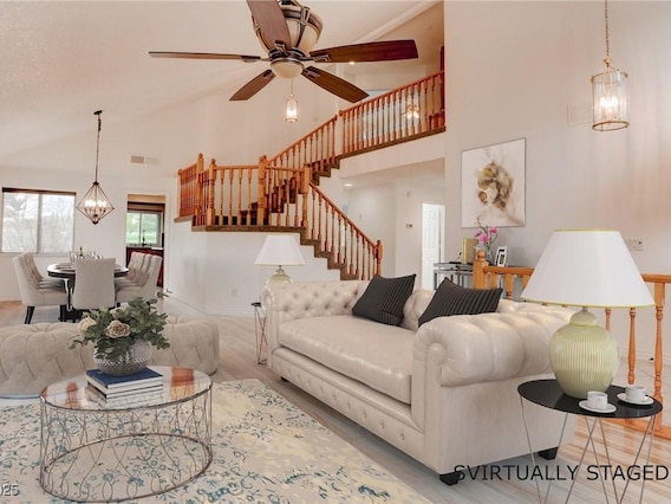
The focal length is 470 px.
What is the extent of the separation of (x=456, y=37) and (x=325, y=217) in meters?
3.26

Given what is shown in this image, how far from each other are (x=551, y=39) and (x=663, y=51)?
46.3 inches

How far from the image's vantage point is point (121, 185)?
9267mm

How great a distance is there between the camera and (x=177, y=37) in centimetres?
458

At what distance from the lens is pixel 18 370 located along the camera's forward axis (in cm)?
334

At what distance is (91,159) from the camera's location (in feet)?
28.2

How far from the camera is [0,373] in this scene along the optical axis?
3.31 m

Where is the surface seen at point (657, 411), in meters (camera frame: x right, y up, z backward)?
(1.18, -0.58, -1.74)

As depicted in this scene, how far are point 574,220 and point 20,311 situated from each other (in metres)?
7.82

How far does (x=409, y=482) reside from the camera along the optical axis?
2.23 meters

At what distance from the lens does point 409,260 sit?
984cm

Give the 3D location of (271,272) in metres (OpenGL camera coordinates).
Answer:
(-0.99, -0.32, -7.24)

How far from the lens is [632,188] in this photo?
4.60 m

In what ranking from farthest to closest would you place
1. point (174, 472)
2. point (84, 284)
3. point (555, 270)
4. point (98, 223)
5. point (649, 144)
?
1. point (98, 223)
2. point (84, 284)
3. point (649, 144)
4. point (174, 472)
5. point (555, 270)

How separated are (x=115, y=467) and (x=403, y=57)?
2982 millimetres

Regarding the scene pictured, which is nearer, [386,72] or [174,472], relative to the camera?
[174,472]

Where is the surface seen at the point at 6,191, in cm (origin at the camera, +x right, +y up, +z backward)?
(-592, 109, -839)

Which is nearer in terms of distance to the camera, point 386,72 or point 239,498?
point 239,498

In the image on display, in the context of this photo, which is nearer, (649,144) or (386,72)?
(649,144)

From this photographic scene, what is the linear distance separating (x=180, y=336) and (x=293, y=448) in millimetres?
1740

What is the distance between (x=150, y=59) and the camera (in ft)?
16.5

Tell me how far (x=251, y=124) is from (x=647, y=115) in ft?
22.4

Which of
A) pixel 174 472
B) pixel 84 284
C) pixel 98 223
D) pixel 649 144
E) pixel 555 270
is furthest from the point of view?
pixel 98 223
